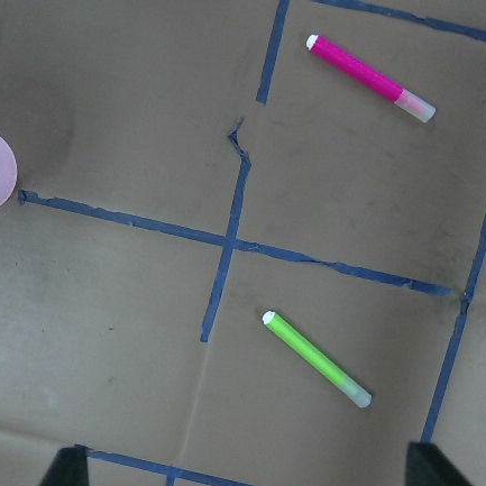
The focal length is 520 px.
The pink pen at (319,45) is at a depth of 47.1 centimeters.
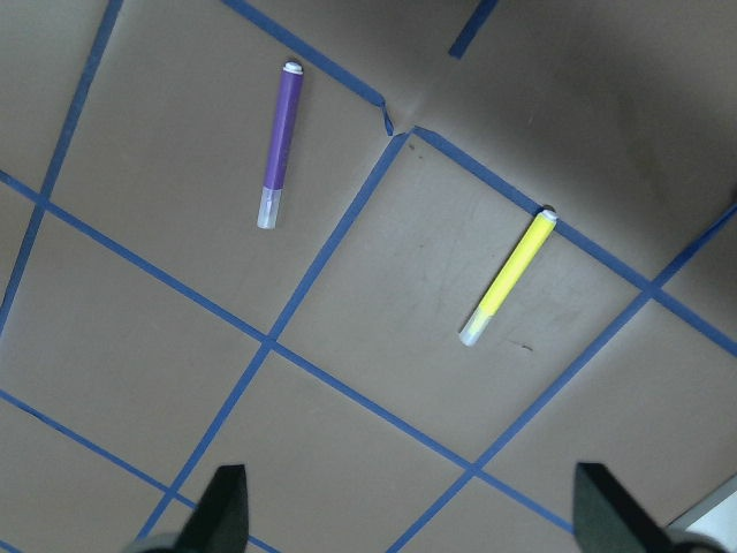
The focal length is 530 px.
The purple pen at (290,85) is at a depth of 40.4 centimeters.
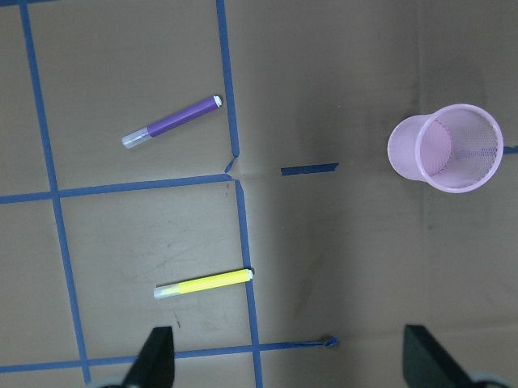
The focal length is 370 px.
The purple pen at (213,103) is at a depth of 46.1 centimeters.
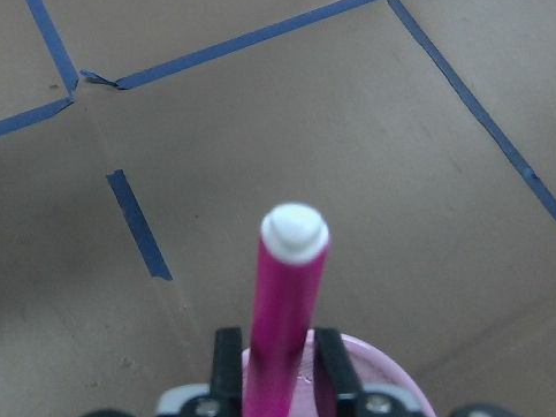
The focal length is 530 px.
The pink pen is at a depth of 11.0 centimeters.
